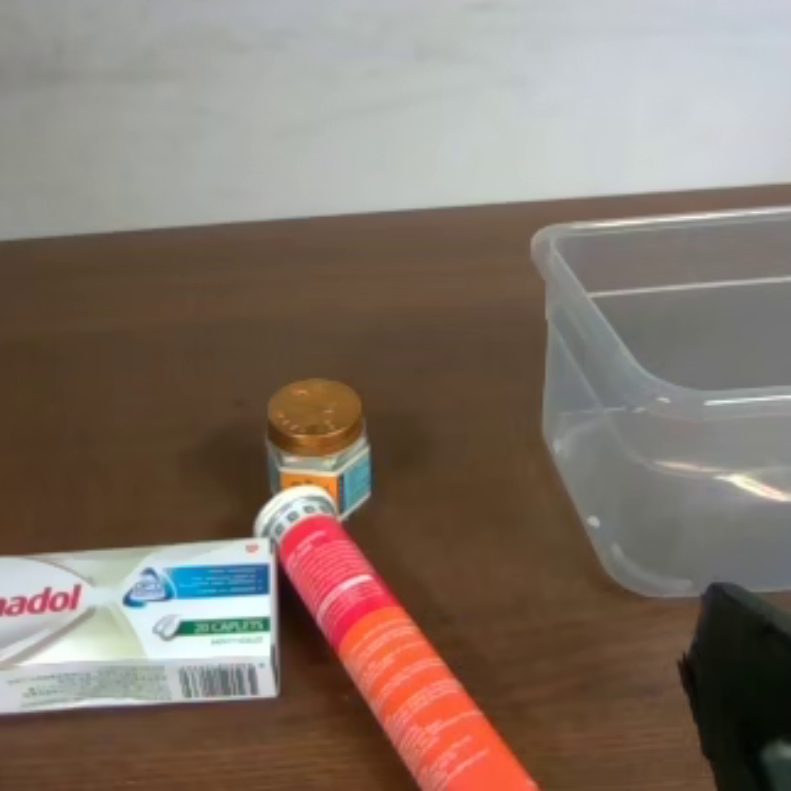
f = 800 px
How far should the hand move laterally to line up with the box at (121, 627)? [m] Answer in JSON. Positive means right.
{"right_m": -0.062}
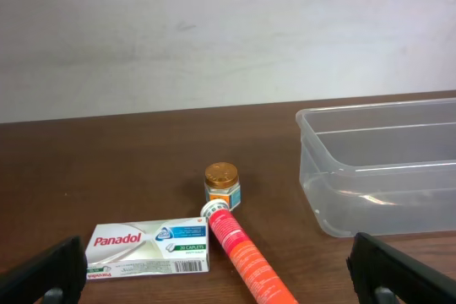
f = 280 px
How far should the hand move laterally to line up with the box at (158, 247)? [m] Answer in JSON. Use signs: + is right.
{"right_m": -0.059}
